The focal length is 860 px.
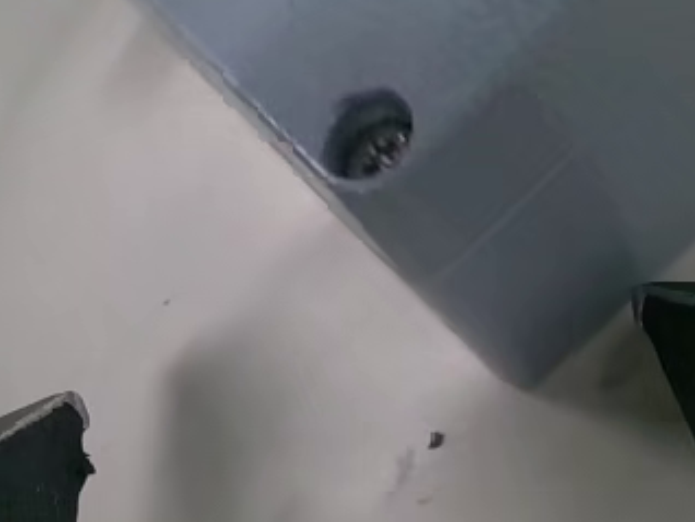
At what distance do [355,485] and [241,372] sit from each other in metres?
0.025

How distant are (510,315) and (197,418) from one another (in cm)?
5.4

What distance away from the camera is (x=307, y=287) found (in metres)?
0.126

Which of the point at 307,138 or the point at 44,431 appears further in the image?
the point at 44,431

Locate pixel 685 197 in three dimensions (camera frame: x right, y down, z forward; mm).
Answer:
(38, -7, 98)

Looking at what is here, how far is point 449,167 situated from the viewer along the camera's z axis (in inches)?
2.70

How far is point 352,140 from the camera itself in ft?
0.212

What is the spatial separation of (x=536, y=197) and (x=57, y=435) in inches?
2.28

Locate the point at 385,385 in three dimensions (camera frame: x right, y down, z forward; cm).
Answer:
(0.5, 1.7, 11.6)

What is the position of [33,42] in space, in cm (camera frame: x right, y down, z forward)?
(-6.4, -4.5, 17.3)

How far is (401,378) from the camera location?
115 mm

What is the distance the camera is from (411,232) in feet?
0.239

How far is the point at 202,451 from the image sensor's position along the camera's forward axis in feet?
0.396

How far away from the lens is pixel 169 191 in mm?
143

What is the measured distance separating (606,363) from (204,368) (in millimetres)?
57

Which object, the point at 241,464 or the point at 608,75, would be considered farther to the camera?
the point at 241,464

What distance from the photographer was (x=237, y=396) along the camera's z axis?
0.123 metres

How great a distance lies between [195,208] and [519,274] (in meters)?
0.069

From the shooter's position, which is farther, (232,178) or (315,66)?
(232,178)

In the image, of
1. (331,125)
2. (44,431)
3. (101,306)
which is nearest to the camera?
(331,125)

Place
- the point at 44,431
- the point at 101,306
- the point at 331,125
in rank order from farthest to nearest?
the point at 101,306 → the point at 44,431 → the point at 331,125

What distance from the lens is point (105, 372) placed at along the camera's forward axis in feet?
0.437

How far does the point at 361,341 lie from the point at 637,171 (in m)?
0.046
